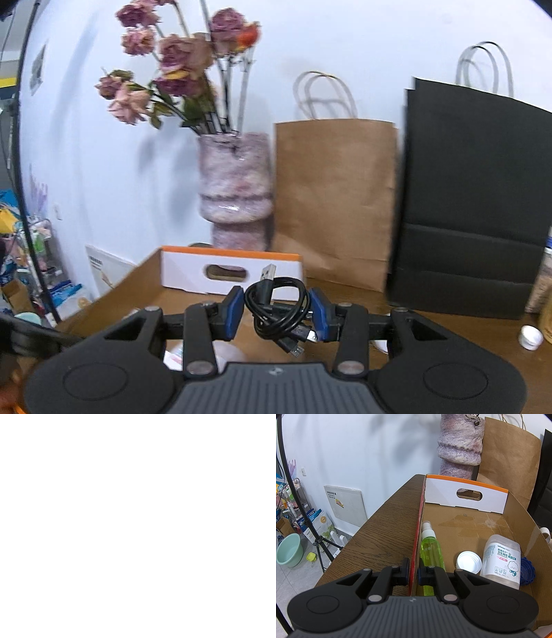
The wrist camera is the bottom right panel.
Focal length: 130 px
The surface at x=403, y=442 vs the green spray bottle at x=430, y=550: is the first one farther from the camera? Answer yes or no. Yes
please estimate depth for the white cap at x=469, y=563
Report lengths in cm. 18 centimeters
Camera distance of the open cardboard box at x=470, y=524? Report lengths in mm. 261 millimeters
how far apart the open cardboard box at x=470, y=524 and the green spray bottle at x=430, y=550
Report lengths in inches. 5 inches
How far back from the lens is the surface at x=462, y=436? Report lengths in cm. 24 centimeters
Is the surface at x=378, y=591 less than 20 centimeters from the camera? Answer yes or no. Yes
